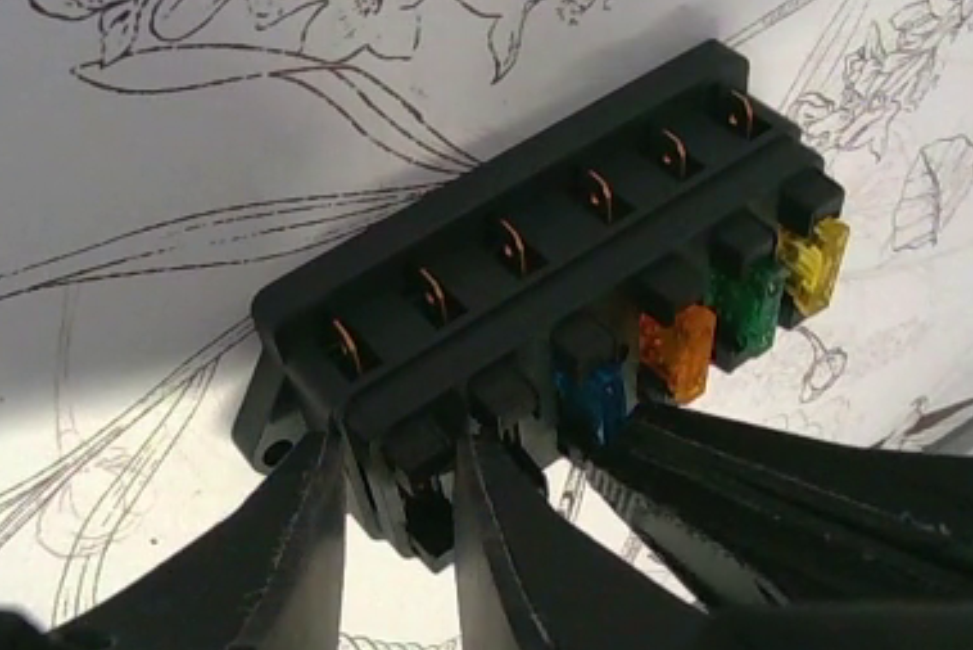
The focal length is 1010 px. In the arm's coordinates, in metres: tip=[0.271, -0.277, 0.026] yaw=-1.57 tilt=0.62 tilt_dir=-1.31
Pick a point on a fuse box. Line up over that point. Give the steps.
Fuse box: pixel (460, 289)
Spot straight below the gripper: (367, 450)
Error right in the picture ≈ 0.020 m
Error up in the picture ≈ 0.017 m
Picture right, in the arm's axes = (cos(yaw), sin(yaw)) = (cos(-1.57), sin(-1.57)) = (0.001, -1.000)
Picture up, in the arm's axes = (-sin(yaw), cos(yaw)) = (1.000, 0.001)
Move = error right × picture right + error up × picture up = 0.020 × (0.001, -1.000) + 0.017 × (1.000, 0.001) = (0.017, -0.020) m
New position = tip + move = (0.271, -0.277) + (0.017, -0.020) = (0.288, -0.297) m
Distance to move = √(0.017² + (-0.020)²) = 0.026 m
Lined up to begin with (within 0.02 m)? 0.026 ≥ 0.02, so no
